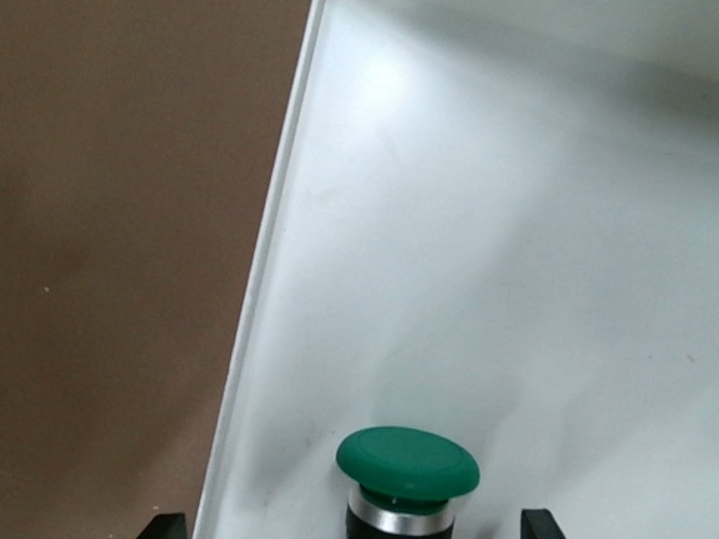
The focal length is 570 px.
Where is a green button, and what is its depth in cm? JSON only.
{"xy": [407, 470], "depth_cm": 14.6}
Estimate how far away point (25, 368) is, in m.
0.247
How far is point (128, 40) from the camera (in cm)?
23.7
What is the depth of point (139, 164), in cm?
24.2
